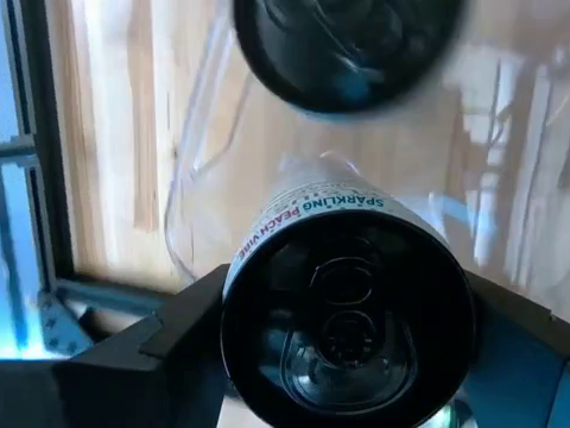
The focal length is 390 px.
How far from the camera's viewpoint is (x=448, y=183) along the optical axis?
0.232m

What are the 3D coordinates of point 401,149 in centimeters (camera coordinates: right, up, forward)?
(7.4, 4.1, 23.8)

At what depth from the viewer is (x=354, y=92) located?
0.237m

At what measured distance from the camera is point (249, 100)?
0.266m

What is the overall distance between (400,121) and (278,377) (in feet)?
0.630

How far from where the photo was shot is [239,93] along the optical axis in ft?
0.877

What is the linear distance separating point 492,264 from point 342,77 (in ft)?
0.492

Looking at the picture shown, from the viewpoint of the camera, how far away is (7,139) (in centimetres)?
32.6

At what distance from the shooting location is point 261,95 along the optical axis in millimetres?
262

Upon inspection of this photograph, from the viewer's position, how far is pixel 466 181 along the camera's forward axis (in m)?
0.229

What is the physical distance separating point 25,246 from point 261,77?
261 mm

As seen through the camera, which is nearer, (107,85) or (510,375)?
(510,375)

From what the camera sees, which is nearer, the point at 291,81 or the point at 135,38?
the point at 291,81

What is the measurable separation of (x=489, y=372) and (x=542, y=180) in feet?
0.596

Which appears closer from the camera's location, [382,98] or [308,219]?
[308,219]

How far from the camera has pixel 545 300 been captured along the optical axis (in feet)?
0.746

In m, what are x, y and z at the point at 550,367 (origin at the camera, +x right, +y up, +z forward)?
(0.044, -0.025, 0.060)

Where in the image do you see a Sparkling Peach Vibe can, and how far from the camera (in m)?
[346, 321], 0.080 m
